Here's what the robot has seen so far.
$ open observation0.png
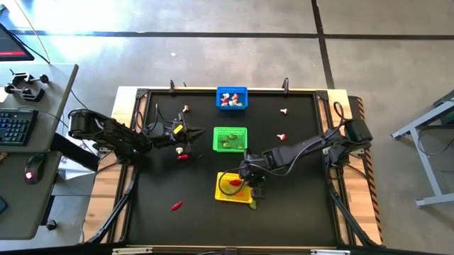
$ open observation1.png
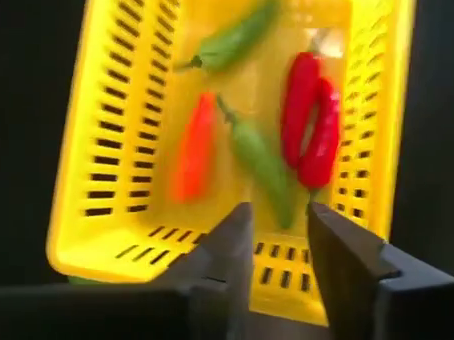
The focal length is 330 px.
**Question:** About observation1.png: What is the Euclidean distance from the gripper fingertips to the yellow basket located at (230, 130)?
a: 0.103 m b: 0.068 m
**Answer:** b

